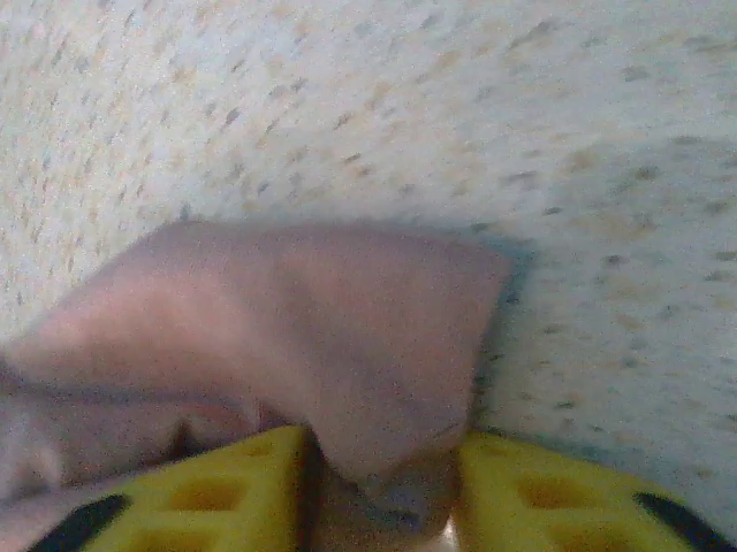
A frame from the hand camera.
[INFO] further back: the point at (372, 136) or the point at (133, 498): The point at (372, 136)
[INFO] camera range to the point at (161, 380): 11.0 cm
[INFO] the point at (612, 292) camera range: 7.5 cm
